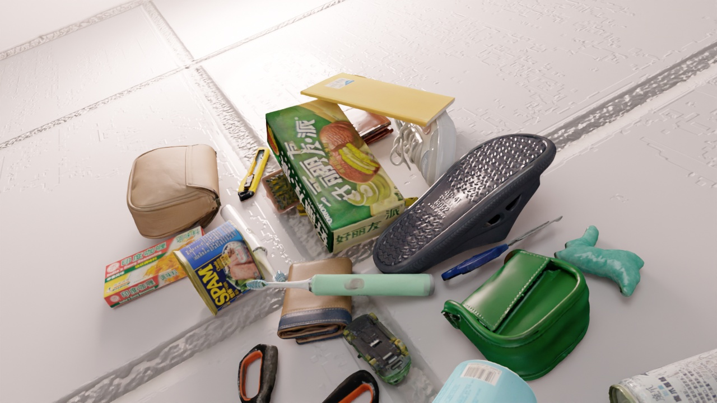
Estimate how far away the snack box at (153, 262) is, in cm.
77.7
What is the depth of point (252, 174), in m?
0.916
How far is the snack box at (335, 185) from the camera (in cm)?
74.6
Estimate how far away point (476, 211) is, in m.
0.627
